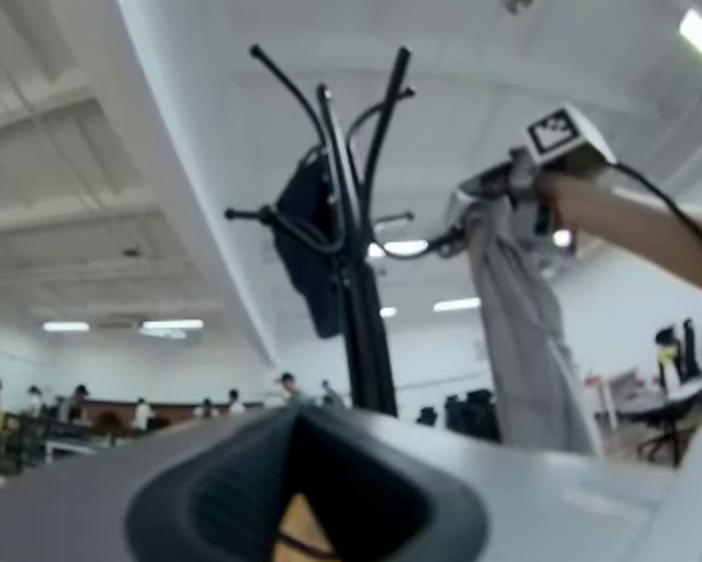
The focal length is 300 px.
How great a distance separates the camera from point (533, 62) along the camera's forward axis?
7.873ft

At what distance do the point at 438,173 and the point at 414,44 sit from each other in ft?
5.875

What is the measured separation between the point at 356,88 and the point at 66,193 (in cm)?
358.5

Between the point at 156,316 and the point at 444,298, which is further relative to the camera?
the point at 444,298

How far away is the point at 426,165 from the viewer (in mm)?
3563

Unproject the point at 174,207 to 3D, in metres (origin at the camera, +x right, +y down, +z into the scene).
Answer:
(-0.861, -0.360, 1.274)

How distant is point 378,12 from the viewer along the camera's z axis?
6.100 ft

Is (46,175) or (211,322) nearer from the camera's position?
(46,175)

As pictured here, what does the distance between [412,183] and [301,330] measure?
3.821m

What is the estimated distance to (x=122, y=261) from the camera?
12.352 feet

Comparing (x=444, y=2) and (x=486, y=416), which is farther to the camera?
(x=486, y=416)

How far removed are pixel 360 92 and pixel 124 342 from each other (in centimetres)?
583.1

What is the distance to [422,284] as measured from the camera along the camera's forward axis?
20.037 ft

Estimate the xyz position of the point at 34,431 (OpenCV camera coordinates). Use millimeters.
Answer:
(-3569, 1914, 2140)

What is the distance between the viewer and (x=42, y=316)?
3.946 metres

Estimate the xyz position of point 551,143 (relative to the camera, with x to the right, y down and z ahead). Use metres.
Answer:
(0.229, -0.146, 0.295)

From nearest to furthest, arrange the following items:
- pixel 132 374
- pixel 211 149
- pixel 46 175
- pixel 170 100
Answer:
pixel 170 100, pixel 211 149, pixel 46 175, pixel 132 374

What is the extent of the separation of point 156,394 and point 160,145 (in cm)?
527.4

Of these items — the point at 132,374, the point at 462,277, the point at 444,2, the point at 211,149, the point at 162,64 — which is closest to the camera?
the point at 162,64

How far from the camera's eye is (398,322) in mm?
6282

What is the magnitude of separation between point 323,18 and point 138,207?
9.267 feet

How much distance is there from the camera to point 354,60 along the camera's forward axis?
219.5 centimetres

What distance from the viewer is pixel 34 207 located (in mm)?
2483
